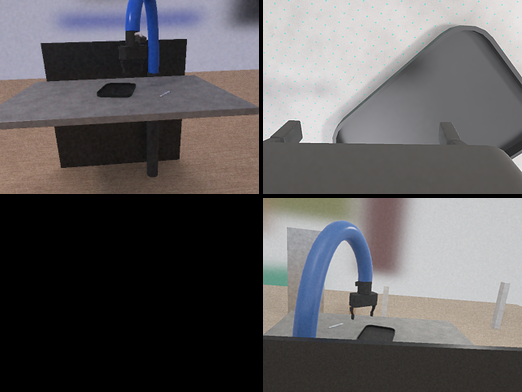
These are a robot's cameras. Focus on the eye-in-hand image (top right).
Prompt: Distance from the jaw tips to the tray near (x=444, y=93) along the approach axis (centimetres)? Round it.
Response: 9 centimetres

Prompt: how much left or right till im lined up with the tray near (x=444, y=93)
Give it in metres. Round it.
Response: right by 0.07 metres

